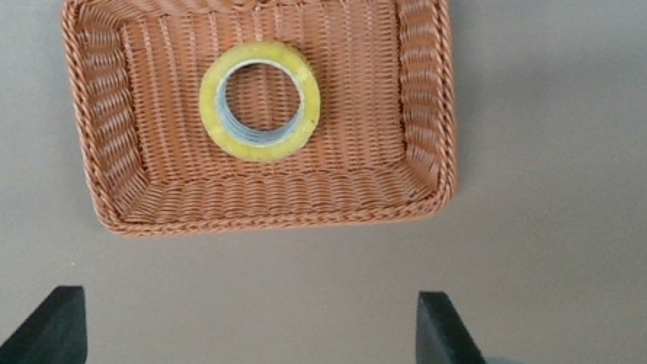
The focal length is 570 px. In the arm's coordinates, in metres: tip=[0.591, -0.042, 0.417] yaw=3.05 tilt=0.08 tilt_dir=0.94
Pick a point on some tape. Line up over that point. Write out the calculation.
Tape: at (260, 104)
Where the gripper would land: (295, 106)
Error right in the picture ≈ -0.035 m
Error up in the picture ≈ 0.003 m
Picture right, in the arm's axes = (cos(yaw), sin(yaw)) = (cos(3.05), sin(3.05)) = (-0.996, 0.091)
Picture up, in the arm's axes = (-sin(yaw), cos(yaw)) = (-0.091, -0.996)
Move = error right × picture right + error up × picture up = -0.035 × (-0.996, 0.091) + 0.003 × (-0.091, -0.996) = (0.035, -0.006) m
New position = tip + move = (0.591, -0.042) + (0.035, -0.006) = (0.626, -0.048) m
Distance to move = √(0.035² + (-0.006)²) = 0.036 m
Lined up before moving (within 0.02 m)? 0.036 ≥ 0.02, so no
